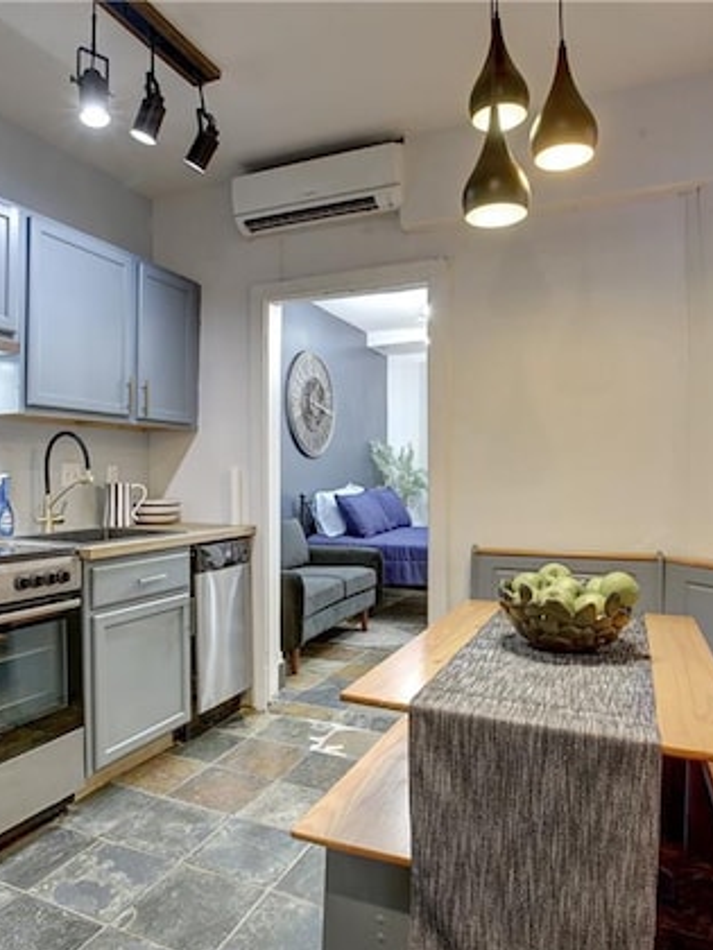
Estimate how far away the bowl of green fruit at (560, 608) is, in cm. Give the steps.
Endpoints: (498, 598), (634, 616)
Real size ≈ 30.3 cm
Size in pixels = √((634 - 498)² + (616 - 598)²) = 137 px
Focal length ≈ 660 px
Distance from the camera = focal length · real size / size in pixels = 660 · 30.3 / 137 = 146.0 cm
